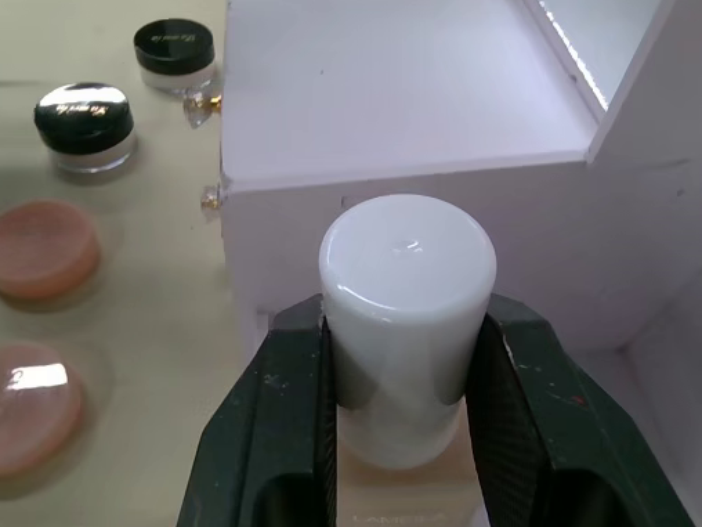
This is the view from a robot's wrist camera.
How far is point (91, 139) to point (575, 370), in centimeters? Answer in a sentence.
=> Taking depth into account, point (91, 139) and point (575, 370) are 30.0 centimeters apart.
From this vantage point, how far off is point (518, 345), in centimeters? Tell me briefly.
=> The z-distance from the camera to point (518, 345) is 7.5 centimeters.
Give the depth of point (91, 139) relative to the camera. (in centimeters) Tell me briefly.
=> Point (91, 139) is at a depth of 30.0 centimeters.
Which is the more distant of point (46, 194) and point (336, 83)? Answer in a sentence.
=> Comparing point (336, 83) and point (46, 194), the more distant object is point (46, 194).
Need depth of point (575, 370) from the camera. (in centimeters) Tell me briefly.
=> The depth at point (575, 370) is 7.0 centimeters.
